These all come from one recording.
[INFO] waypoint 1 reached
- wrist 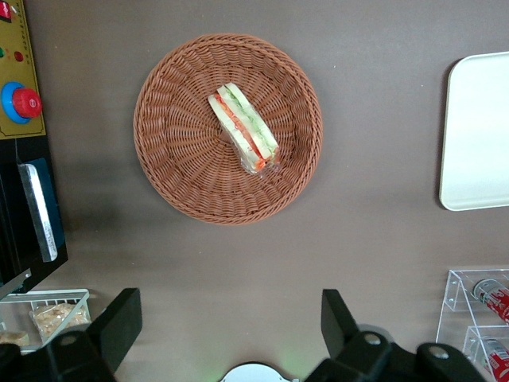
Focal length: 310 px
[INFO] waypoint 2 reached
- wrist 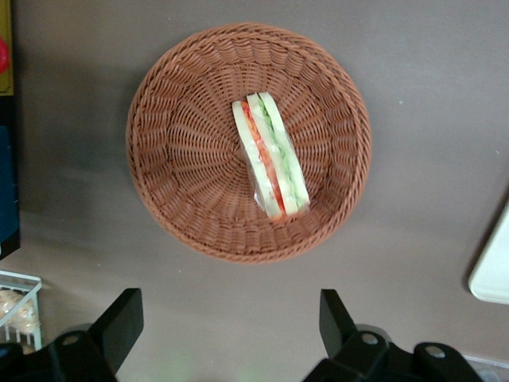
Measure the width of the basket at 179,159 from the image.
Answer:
286 mm
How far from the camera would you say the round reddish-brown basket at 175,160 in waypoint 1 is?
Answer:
531 mm
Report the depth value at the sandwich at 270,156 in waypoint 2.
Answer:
329 mm
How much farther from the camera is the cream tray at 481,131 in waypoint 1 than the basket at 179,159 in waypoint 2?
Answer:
109 mm
